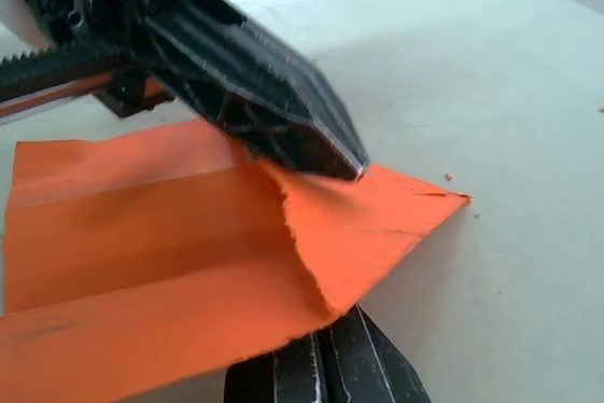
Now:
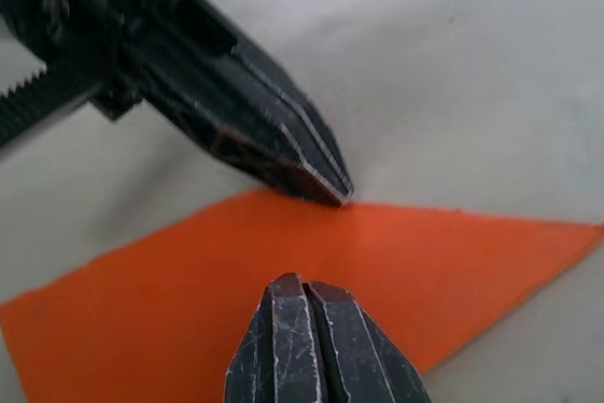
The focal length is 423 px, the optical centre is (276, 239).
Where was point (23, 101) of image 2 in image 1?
moved
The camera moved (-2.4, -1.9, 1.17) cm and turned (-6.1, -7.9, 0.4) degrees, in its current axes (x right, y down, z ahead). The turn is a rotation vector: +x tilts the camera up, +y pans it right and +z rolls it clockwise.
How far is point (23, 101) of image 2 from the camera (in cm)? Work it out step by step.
In image 1: it moved, so can't triangulate
Depth by eye ~ 11.2 cm
